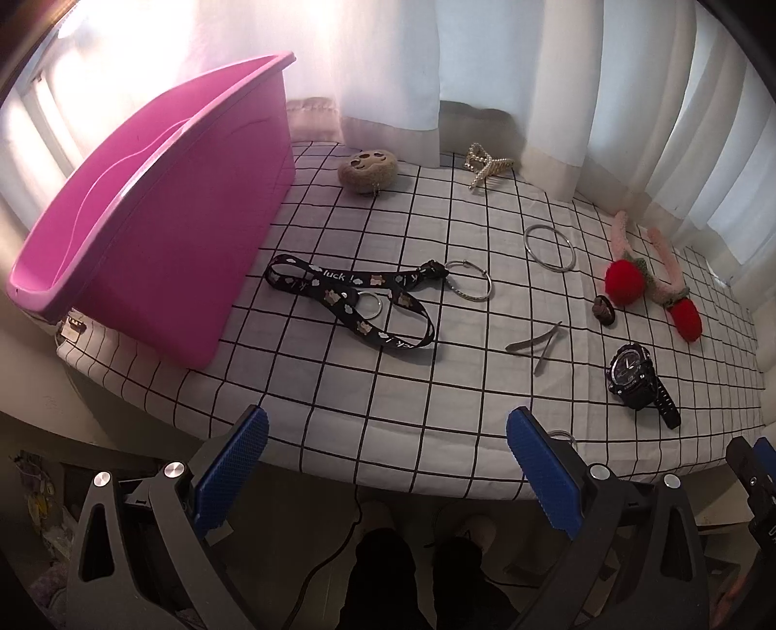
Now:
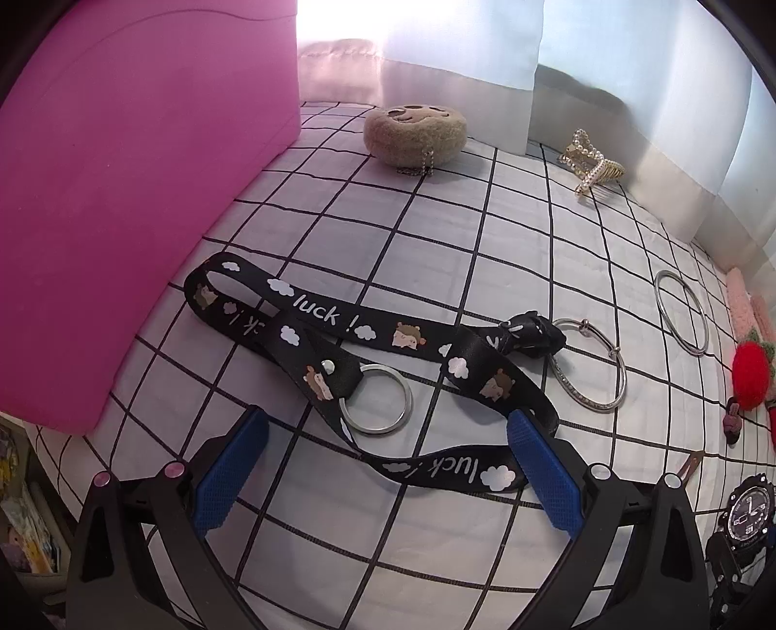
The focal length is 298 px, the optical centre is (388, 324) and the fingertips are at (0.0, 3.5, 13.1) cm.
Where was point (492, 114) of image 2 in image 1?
[413, 148]
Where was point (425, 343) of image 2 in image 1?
[384, 281]
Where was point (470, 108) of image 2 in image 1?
[399, 146]
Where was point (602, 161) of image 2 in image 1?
[489, 162]
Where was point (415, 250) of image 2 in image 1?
[375, 240]
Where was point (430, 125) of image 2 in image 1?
[375, 169]
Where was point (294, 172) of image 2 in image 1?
[300, 203]
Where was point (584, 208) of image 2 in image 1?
[476, 197]
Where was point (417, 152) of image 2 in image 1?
[370, 185]
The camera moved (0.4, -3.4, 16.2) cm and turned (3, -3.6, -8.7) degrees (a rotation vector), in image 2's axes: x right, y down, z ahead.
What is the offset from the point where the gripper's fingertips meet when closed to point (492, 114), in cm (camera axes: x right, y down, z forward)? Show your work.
In image 1: (413, 148)
Lens distortion: too large to triangulate
Estimated depth ≈ 18.9 cm
Right of the camera ≈ 8.6 cm
Down from the camera ≈ -17.3 cm
From the fingertips = (right, down, depth) − fingertips = (8.6, -17.3, 18.9) − (0.0, 3.5, 13.1) = (8.6, -20.8, 5.8) cm
If I closed now, would that point be between the fingertips? no
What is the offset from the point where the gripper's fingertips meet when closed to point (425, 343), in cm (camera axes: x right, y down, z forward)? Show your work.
In image 1: (384, 281)
Lens distortion: small
With the camera's turn undone = (384, 281) rotated by (-3, 3.6, 8.7) degrees = (408, 298)
Disparity in y = 298 − 343 = -45 px
Pixels from centre = 298 − 324 = -26 px
Depth = (focal length × move down − pixels from centre × move ahead) / disparity = (298 × (-3.4) − (-26) × 16.2) / (-45) = (-1013.2 − (-421.2)) / (-45) = -592 / (-45) = 13.2 cm
Right of the camera = (x − centre x) × depth / focal length = (425 − 388) × 13.2 / 298 = 1.6 cm
Down from the camera = (y − centre y) × depth / focal length = (343 − 324) × 13.2 / 298 = 0.8 cm
From the fingertips = (right, down, depth) − fingertips = (1.6, 0.8, 13.2) − (0.0, 3.5, 13.1) = (1.6, -2.7, 0.1) cm
If I closed now, would that point be between the fingertips? no
